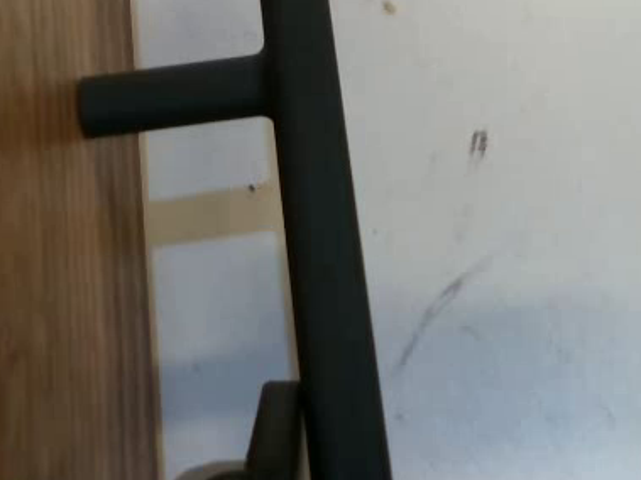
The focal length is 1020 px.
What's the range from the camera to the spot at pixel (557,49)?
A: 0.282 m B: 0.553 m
A
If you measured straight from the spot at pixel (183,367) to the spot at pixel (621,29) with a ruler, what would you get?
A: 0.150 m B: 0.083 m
A
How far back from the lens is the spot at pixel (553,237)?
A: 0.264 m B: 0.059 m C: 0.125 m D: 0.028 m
A
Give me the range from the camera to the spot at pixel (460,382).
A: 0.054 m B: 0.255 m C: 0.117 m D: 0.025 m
B
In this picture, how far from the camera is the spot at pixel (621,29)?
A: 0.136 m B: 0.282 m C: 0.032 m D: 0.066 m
B
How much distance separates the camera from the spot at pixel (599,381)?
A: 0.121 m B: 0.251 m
B
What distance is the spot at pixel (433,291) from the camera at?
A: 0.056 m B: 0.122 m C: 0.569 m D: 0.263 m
D
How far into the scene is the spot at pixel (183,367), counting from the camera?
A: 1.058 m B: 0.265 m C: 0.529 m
B
